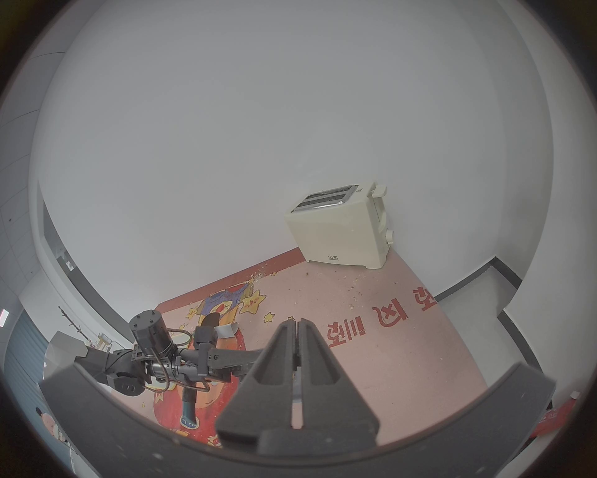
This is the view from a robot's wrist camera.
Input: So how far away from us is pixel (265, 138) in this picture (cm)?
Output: It's 40.3 centimetres away.
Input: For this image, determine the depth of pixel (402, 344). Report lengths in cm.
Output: 19.3 centimetres from the camera.
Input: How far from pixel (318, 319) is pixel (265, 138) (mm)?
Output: About 477 millimetres apart.
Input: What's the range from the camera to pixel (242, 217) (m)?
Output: It's about 0.516 metres away.
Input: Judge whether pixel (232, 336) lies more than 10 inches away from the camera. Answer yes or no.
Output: yes
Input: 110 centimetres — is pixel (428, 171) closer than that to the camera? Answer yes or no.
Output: yes
